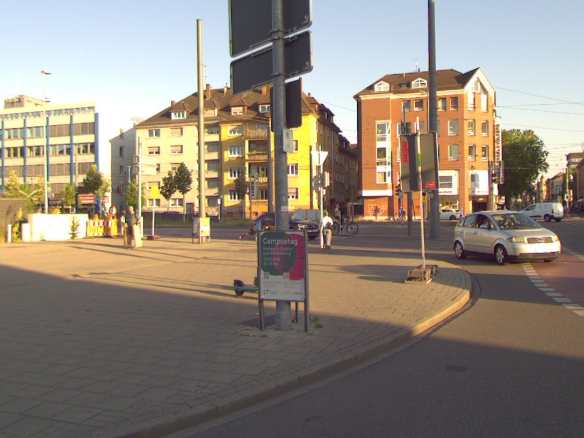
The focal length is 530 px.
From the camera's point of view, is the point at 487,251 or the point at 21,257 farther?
the point at 21,257

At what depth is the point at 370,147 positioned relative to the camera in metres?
73.8

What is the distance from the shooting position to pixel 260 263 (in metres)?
6.95

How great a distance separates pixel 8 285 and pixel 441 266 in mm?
10401

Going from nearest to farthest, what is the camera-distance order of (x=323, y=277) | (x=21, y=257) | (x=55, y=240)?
(x=323, y=277) → (x=21, y=257) → (x=55, y=240)

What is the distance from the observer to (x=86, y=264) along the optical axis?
16023 millimetres

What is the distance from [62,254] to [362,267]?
1141cm

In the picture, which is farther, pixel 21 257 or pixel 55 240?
pixel 55 240

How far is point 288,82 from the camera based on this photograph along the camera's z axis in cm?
704

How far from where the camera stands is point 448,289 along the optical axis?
9.95m

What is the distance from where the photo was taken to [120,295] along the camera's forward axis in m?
9.77

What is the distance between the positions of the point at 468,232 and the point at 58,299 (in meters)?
12.6

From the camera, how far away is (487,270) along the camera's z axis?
45.3 ft

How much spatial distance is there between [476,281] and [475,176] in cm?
6332

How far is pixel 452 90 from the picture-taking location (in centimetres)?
7176

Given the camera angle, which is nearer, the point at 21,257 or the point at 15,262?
the point at 15,262

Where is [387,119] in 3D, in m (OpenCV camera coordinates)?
(13.03, -13.09, 73.11)

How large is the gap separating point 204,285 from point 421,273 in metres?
4.49

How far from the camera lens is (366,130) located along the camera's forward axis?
242 ft

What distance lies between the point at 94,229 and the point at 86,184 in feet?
55.3

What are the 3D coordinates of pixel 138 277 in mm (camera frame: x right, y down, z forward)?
(-3678, 1341, 12715)

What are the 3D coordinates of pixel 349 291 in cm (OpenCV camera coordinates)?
(105, 126, 988)

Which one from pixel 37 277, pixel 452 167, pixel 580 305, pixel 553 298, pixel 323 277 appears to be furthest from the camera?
pixel 452 167
